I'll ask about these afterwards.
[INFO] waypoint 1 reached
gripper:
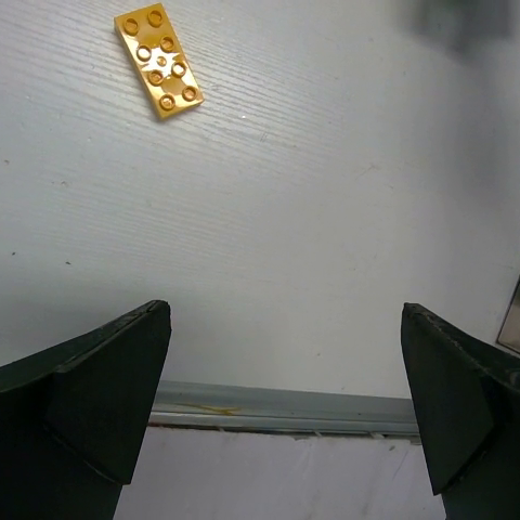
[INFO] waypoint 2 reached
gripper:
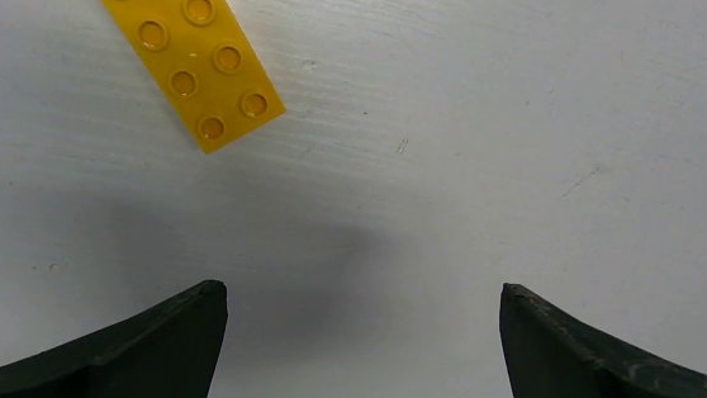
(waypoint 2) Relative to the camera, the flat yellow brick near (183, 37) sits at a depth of 15.0 centimeters.
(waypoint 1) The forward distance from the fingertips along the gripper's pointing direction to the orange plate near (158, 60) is 19.0 centimeters.
